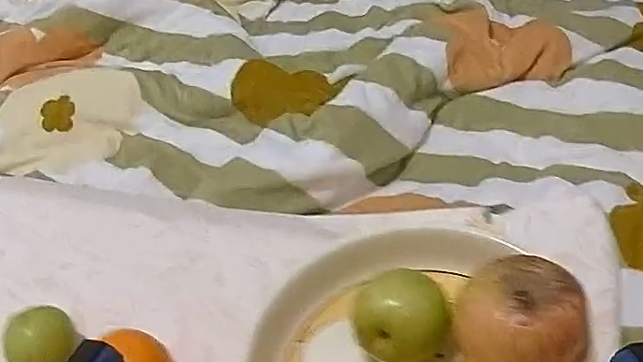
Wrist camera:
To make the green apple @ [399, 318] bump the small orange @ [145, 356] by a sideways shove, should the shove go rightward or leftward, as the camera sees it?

leftward

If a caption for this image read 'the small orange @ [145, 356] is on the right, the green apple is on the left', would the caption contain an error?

yes

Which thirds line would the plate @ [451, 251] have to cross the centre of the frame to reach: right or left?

left

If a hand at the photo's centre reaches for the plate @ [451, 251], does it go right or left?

right

